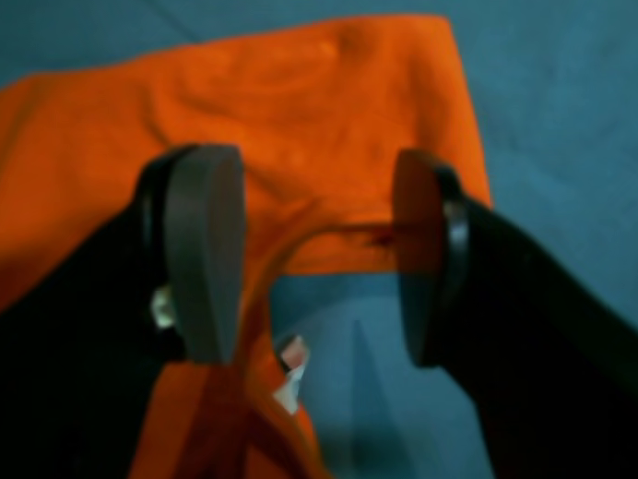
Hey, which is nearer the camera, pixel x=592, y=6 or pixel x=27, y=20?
Pixel x=592, y=6
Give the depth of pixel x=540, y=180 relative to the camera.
16.7 centimetres
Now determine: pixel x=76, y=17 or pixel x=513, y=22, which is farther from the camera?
Pixel x=76, y=17
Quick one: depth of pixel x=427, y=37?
17.6 centimetres
